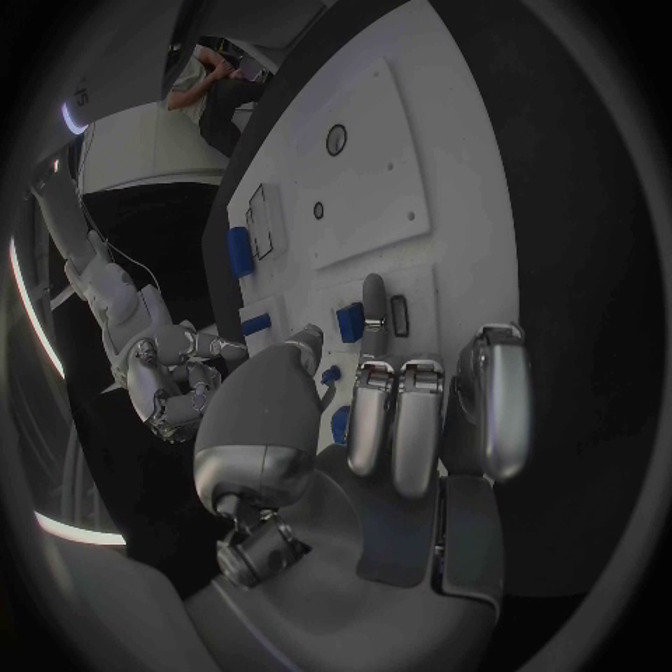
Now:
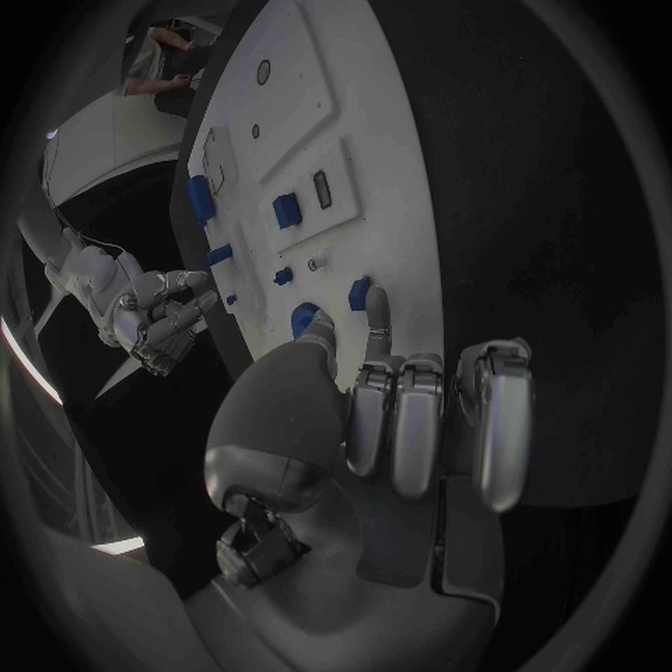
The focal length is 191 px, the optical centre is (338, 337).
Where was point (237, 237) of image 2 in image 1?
[278, 310]
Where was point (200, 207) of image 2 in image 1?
[239, 262]
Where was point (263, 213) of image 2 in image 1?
[317, 306]
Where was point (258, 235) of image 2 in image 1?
[305, 321]
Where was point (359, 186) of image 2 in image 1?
[441, 326]
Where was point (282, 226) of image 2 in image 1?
[346, 341]
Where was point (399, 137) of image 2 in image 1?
[497, 290]
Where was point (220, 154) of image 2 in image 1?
[270, 218]
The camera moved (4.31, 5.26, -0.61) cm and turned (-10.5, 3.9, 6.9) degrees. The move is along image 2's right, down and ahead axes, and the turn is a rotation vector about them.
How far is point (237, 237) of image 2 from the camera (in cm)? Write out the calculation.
Match in image 1: (278, 310)
Lens distortion: too large to triangulate
Estimated depth ≈ 22.1 cm
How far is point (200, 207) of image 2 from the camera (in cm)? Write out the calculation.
Match in image 1: (239, 262)
Lens distortion: too large to triangulate
Estimated depth ≈ 22.5 cm
